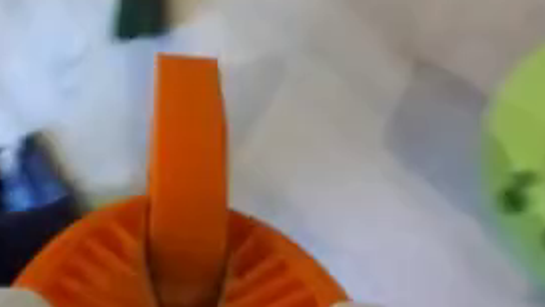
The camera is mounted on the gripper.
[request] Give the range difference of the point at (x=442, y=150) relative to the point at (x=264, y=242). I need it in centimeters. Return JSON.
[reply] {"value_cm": 10.8}
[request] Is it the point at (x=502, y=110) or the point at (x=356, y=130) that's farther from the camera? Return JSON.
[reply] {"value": "point at (x=356, y=130)"}
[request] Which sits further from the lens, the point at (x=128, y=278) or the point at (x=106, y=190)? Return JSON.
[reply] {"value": "point at (x=106, y=190)"}
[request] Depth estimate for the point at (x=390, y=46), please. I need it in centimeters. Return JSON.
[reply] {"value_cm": 30.2}
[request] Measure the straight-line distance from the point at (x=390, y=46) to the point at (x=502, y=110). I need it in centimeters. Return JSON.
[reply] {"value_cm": 6.8}
